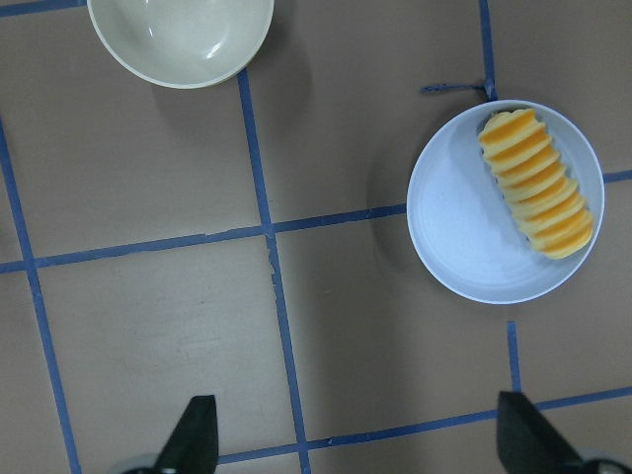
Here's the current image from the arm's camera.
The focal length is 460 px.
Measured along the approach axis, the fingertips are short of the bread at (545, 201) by 27.9 cm.
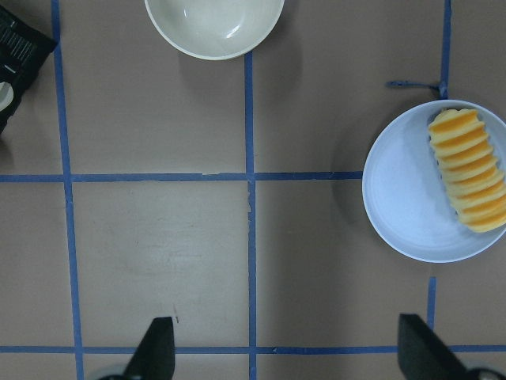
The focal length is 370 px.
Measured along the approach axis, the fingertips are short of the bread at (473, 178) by 27.0 cm.
